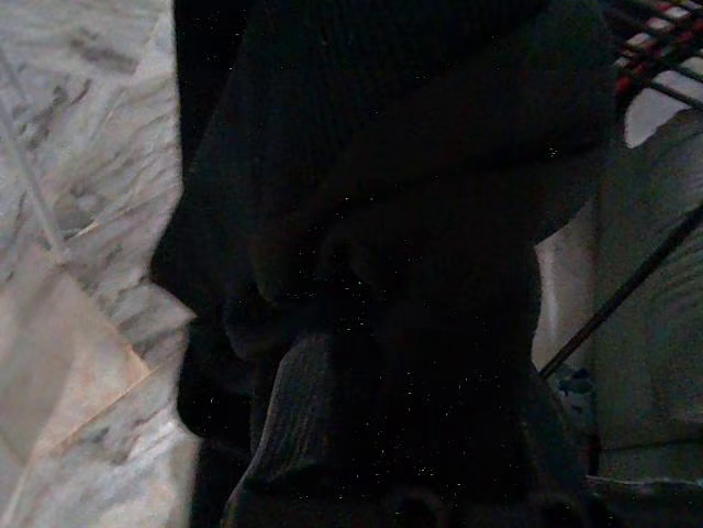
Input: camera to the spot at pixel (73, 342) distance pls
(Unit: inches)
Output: 26.6 inches
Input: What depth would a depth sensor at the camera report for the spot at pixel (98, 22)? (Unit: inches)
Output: 40.2 inches
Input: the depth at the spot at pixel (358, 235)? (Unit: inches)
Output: 2.5 inches
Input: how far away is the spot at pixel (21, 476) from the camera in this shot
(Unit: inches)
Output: 22.6 inches
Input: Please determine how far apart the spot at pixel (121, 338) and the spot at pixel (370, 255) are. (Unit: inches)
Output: 29.1 inches
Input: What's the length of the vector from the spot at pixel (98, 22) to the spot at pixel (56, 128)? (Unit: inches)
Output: 13.0 inches
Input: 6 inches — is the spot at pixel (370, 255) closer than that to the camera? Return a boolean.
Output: True
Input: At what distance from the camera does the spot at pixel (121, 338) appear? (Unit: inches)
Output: 27.3 inches
